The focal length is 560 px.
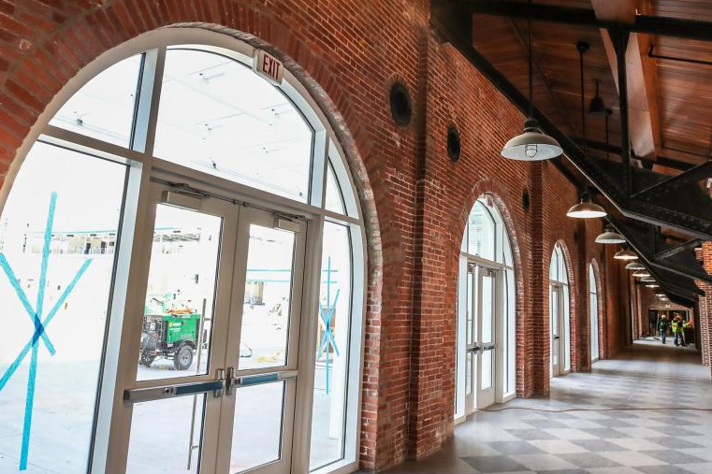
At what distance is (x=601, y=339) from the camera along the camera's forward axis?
17849mm

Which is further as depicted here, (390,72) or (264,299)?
(390,72)

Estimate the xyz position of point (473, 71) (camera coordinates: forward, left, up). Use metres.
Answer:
(7.15, -1.53, 2.15)

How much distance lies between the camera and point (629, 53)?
19.2 ft

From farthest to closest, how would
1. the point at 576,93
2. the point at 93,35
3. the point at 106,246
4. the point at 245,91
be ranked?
the point at 576,93 > the point at 245,91 > the point at 106,246 > the point at 93,35

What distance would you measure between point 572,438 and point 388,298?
10.7 ft

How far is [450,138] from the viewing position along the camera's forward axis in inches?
253

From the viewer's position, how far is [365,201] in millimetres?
5020

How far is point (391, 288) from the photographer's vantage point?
518cm

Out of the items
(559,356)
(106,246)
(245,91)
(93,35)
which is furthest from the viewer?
(559,356)

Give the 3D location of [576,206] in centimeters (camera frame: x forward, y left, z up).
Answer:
(760, -301, 43)

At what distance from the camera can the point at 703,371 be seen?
15.2 metres

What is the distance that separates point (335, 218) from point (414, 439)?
7.71 ft

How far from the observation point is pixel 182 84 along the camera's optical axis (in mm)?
3606

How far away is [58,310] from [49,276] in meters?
0.19

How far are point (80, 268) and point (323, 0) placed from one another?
271cm

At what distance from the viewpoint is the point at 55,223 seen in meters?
2.94

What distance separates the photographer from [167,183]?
11.4ft

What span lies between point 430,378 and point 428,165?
2.14 m

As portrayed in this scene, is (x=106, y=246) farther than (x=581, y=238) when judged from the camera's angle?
No

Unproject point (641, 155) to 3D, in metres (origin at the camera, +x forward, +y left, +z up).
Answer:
(10.08, -5.21, 1.50)

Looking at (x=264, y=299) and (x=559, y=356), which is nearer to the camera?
(x=264, y=299)

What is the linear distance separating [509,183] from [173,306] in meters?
6.33
